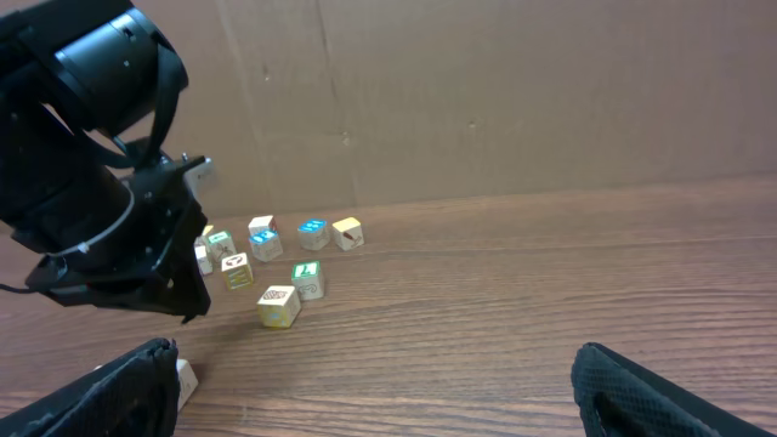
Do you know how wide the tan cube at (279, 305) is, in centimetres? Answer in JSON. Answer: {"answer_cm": 4.3}
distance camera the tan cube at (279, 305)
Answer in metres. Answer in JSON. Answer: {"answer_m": 0.389}
